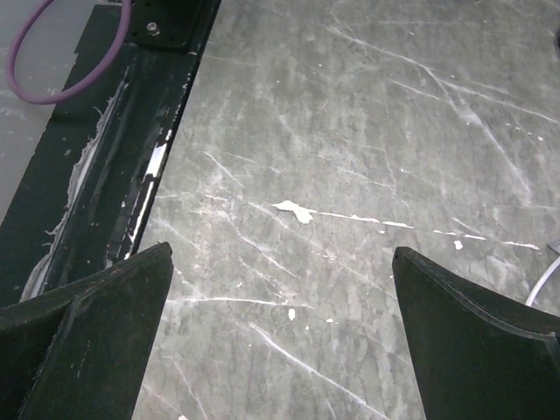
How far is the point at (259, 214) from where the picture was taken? 31.8 centimetres
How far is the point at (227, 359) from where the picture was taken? 28.1 centimetres
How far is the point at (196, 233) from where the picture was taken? 31.7 centimetres
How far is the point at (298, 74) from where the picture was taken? 36.4 centimetres
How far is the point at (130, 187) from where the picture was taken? 33.5 centimetres
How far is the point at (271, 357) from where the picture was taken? 27.9 centimetres
